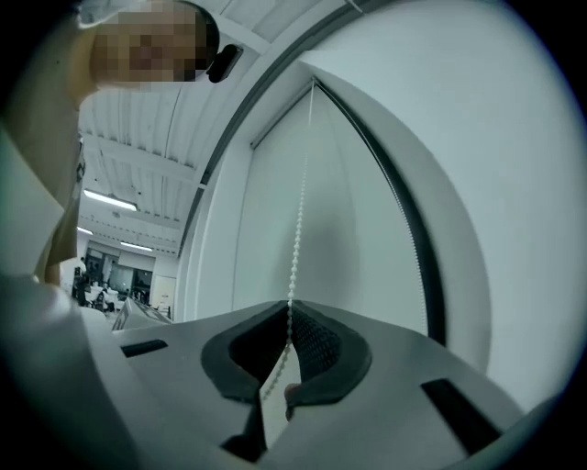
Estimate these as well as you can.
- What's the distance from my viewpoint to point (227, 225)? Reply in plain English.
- The range from the camera to point (227, 225) is 75.9 centimetres.
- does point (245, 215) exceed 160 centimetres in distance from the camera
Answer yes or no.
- No
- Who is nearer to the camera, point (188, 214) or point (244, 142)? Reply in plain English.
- Of point (244, 142) and point (188, 214), the one nearer the lens is point (244, 142).
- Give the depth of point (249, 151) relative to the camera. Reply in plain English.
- From the viewpoint of this photo, point (249, 151) is 109.3 centimetres away.
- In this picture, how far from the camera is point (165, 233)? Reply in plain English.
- In camera coordinates, point (165, 233) has a depth of 334.4 centimetres.
